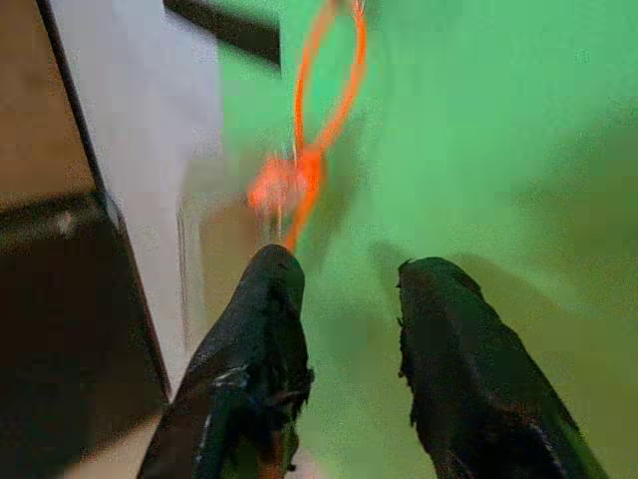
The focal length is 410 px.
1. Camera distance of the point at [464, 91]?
Approx. 9.4 cm.
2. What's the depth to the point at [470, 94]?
Approx. 9.4 cm.
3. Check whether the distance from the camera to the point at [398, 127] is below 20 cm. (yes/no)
Yes.
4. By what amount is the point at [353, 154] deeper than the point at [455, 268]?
Approx. 3.5 cm.
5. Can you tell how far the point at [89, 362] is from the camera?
Approx. 89.8 cm.
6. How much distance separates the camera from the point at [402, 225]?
Approx. 12.0 cm.
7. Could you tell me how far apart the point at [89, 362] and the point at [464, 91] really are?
Approx. 102.4 cm.
